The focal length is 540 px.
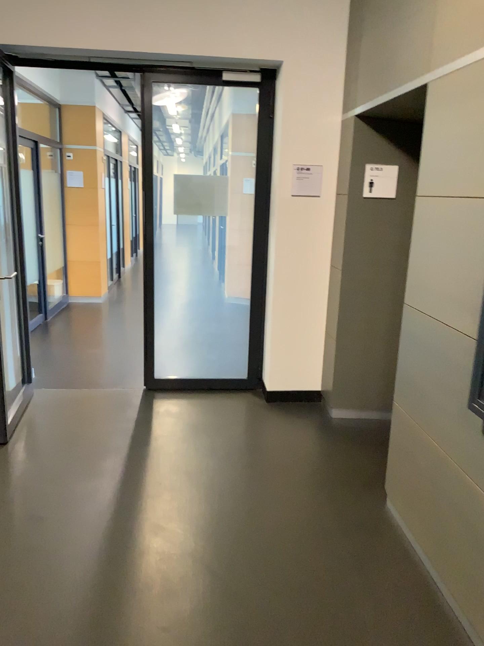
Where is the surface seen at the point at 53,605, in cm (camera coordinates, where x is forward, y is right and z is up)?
(208, -73, -112)

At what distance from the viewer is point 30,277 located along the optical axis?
4141 mm

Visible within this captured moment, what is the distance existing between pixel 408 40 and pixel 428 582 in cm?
248

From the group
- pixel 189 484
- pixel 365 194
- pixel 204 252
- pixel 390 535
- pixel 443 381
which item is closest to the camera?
pixel 443 381

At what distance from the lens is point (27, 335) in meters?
4.80

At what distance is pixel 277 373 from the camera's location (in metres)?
4.20

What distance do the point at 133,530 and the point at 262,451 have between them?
41.8 inches

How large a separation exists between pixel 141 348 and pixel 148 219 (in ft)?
3.39

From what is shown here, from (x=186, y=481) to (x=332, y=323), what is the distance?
5.36ft

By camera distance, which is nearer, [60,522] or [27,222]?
[60,522]

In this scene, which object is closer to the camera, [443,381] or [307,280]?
[443,381]

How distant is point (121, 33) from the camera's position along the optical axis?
3.54m

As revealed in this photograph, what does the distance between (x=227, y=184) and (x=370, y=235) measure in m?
1.16

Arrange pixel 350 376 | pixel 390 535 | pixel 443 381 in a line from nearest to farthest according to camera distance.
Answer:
pixel 443 381 < pixel 390 535 < pixel 350 376

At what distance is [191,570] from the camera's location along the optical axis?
230 centimetres

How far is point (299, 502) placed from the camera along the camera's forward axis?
2.82 meters

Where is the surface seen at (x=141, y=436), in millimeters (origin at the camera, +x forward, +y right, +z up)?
(3504, -652, -787)

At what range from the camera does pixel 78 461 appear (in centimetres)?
314

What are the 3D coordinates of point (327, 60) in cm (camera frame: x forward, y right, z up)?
(367, 59, 175)

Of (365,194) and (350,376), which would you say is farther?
(350,376)

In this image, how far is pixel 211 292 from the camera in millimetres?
4273

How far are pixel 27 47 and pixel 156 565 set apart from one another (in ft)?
10.5

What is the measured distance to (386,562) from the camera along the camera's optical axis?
2381 millimetres
